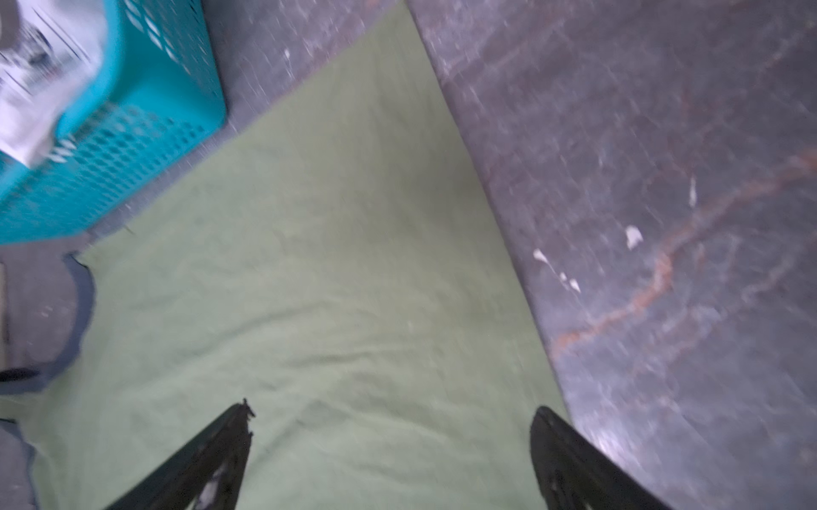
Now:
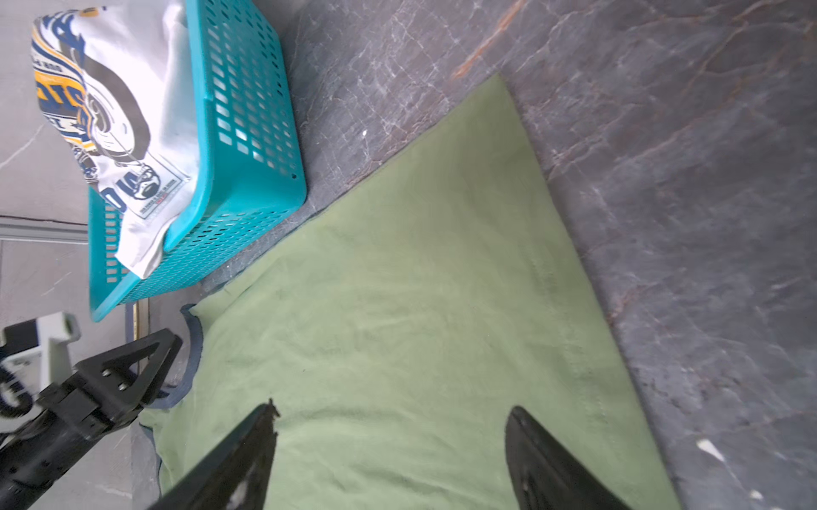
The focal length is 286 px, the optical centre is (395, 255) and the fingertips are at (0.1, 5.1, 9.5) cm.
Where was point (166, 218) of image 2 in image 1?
[58, 98]
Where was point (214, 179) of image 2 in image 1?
[124, 60]
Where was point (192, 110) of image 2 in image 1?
out of view
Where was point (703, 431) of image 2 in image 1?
[536, 245]
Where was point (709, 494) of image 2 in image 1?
[542, 287]
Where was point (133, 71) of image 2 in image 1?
out of view
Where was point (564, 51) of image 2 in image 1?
out of view
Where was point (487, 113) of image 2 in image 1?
[395, 32]
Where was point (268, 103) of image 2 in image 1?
[180, 12]
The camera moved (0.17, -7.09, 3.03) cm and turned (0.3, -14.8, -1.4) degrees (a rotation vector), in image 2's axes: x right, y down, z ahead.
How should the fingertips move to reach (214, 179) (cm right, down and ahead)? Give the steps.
Match in image 1: (124, 60)
Lens distortion: small
Without the rotation = (124, 60) rotated by (-0.3, 14.8, 1.4) degrees = (243, 91)
Shift in y = 91 − 179 = -88 px
Pixels from centre = 91 − 255 = -164 px
Depth = (focal length × move down − pixels from centre × move ahead) / shift = (286 × (-7.09) − (-164) × 3.03) / (-88) = (-2027.74 − (-496.92)) / (-88) = -1530.82 / (-88) = 17.4 cm
Right of the camera ≈ -11.0 cm
Down from the camera ≈ -4.3 cm
Offset = (right, down, depth) − fingertips = (-11.0, -4.3, 17.4) − (0.1, 5.1, 9.5) = (-11.1, -9.4, 7.9) cm
Would closing now pinch that exact spot? no
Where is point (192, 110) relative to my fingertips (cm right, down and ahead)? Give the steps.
Match in image 1: out of view, so can't triangulate
Depth by eye ≈ 18.7 cm
Right of the camera ≈ -13.2 cm
Down from the camera ≈ -8.8 cm
Offset = (right, down, depth) − fingertips = (-13.2, -8.8, 18.7) − (0.1, 5.1, 9.5) = (-13.3, -13.9, 9.2) cm
Would closing now pinch that exact spot? no
